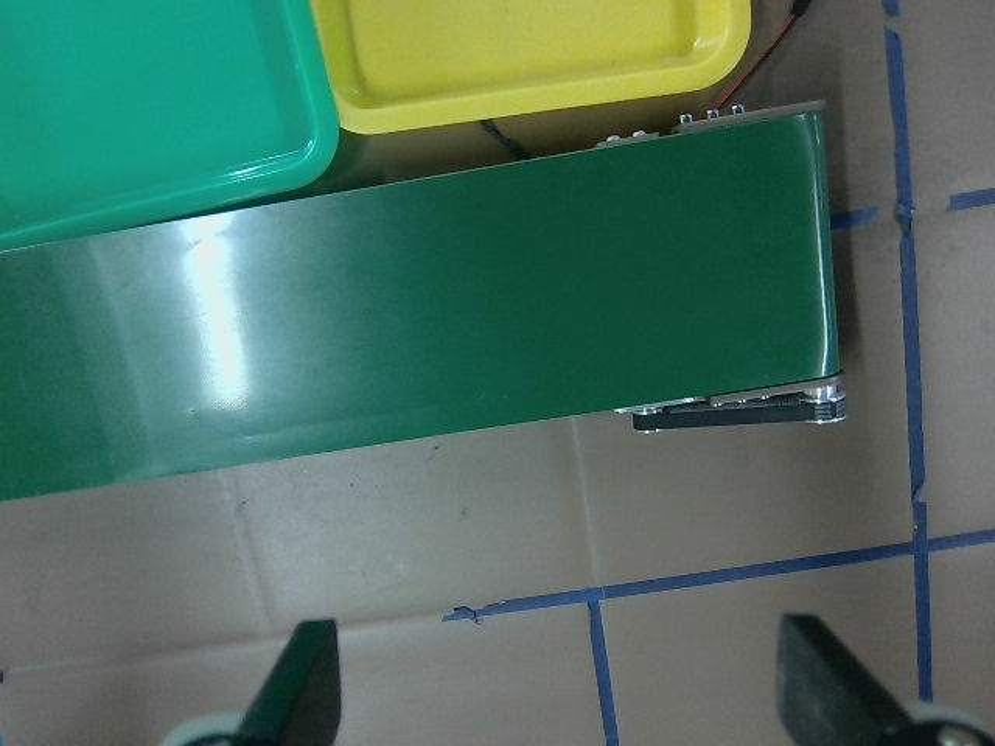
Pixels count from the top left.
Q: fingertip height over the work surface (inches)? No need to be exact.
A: 13 in
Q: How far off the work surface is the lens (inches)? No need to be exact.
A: 19 in
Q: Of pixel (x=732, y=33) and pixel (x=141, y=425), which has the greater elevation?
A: pixel (x=141, y=425)
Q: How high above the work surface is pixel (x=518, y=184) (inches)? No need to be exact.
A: 3 in
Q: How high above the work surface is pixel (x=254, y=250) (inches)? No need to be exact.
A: 3 in
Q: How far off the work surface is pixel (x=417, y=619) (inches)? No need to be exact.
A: 0 in
